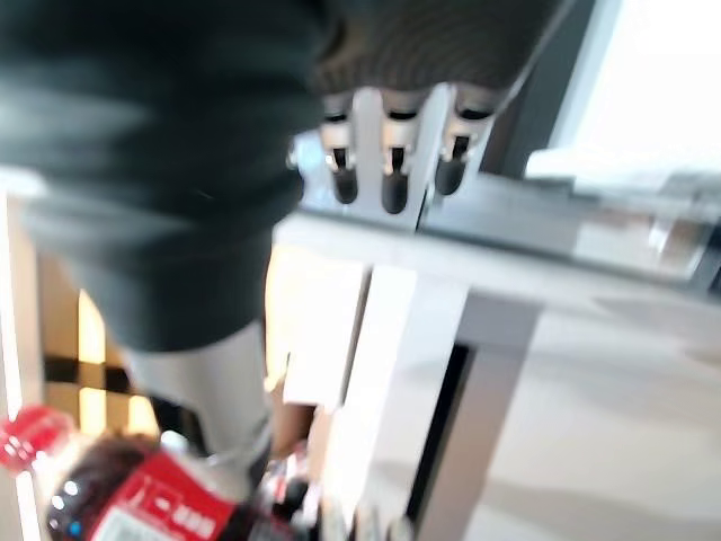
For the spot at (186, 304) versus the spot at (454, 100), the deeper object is the spot at (454, 100).
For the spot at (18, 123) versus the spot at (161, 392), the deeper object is the spot at (161, 392).
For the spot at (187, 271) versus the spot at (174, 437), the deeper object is the spot at (174, 437).
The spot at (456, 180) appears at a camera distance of 168 mm.
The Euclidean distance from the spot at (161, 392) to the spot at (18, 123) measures 59 mm.
